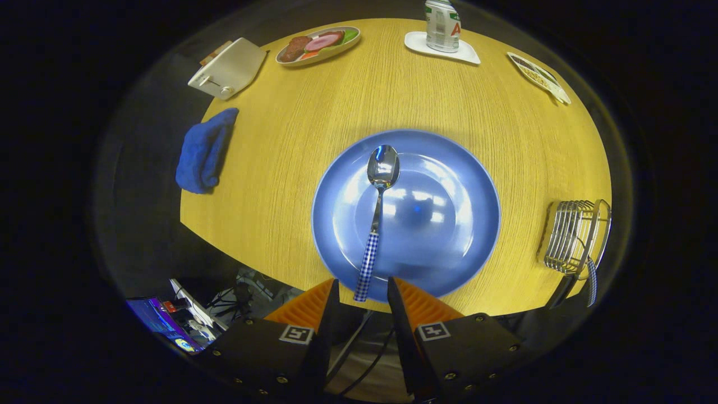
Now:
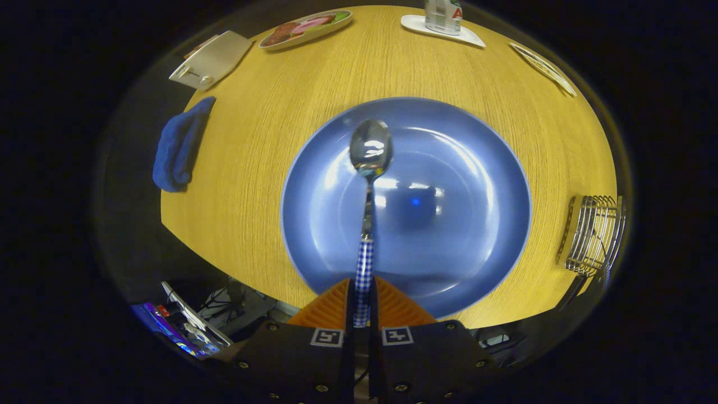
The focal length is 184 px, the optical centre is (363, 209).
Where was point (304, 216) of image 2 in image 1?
[327, 217]
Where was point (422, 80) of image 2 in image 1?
[420, 107]
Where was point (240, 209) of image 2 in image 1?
[269, 210]
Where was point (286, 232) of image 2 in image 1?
[314, 228]
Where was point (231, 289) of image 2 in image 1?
[238, 290]
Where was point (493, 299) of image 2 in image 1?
[476, 289]
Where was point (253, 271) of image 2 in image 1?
[276, 263]
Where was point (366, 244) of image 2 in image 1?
[372, 241]
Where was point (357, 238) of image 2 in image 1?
[367, 236]
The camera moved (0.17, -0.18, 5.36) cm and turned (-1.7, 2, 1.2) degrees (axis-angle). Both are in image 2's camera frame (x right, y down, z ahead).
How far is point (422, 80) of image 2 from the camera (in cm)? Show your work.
Same point in image 1: (420, 107)
Lens distortion: too large to triangulate
Estimated depth ≈ 14.2 cm
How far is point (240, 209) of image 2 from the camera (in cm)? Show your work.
Same point in image 1: (269, 210)
Lens distortion: too large to triangulate
Estimated depth ≈ 19.0 cm
